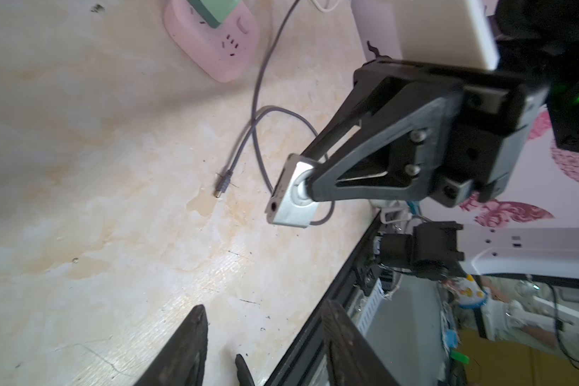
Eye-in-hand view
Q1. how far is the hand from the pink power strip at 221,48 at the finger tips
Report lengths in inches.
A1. approx. 10.2 in

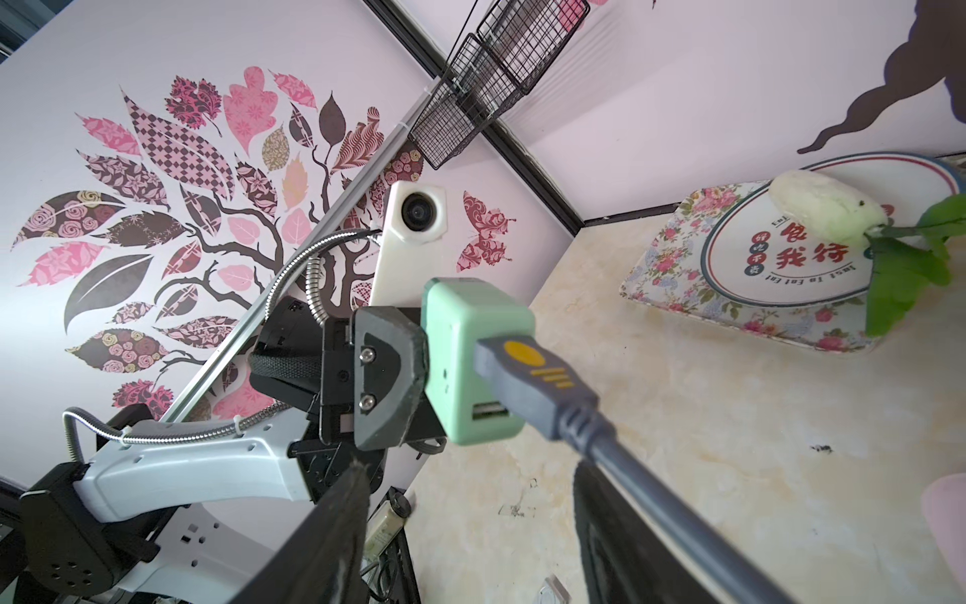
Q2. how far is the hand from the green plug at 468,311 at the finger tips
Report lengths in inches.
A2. approx. 1.8 in

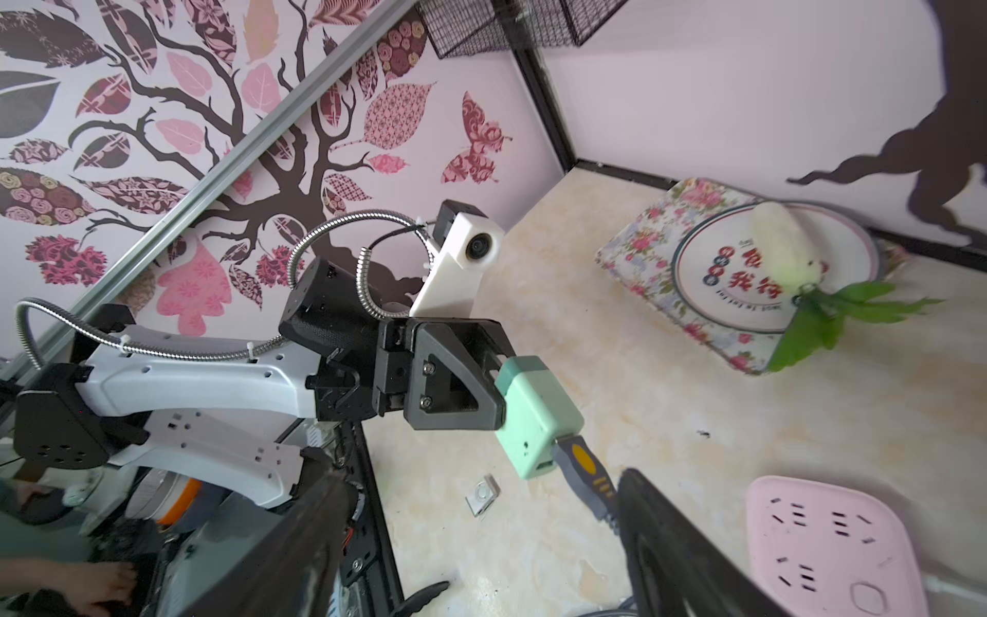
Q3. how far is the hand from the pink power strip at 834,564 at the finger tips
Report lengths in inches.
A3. approx. 13.9 in

